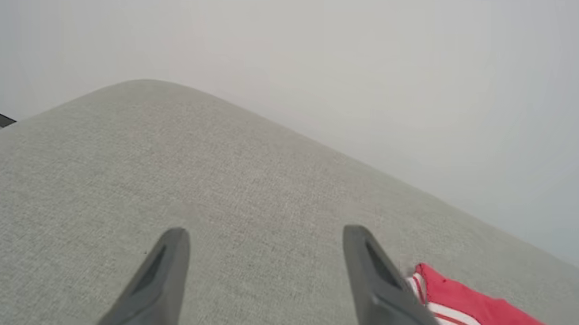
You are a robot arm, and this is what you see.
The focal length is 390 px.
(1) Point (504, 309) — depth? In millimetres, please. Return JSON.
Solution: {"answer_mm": 300}
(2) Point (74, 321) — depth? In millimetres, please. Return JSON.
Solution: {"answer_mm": 195}
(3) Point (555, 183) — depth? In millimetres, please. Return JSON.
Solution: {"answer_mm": 676}
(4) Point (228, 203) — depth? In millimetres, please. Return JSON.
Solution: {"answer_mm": 308}
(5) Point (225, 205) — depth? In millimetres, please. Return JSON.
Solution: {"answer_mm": 305}
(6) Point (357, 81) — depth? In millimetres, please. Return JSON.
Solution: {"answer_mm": 648}
